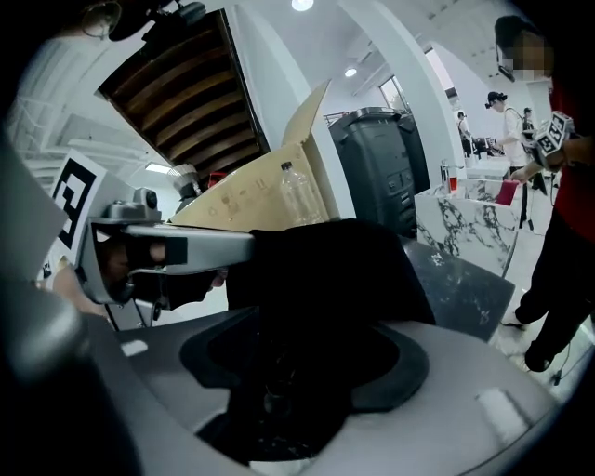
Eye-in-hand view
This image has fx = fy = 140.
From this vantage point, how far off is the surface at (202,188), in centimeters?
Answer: 147.4
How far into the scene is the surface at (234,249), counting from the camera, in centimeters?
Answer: 10.4
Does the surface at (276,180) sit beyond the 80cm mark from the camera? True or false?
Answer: false
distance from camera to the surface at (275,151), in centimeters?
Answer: 37.4
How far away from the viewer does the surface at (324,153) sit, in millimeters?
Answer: 605
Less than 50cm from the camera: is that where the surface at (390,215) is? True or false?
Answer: false
